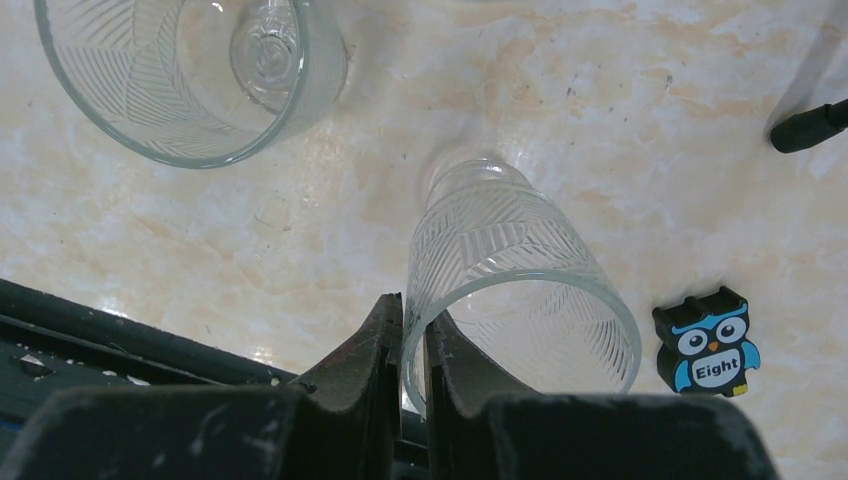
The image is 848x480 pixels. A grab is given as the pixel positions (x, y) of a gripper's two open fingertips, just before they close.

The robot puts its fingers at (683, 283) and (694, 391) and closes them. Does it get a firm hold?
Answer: Yes

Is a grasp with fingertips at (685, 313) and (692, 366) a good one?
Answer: No

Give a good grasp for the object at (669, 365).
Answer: [[645, 357], [754, 326]]

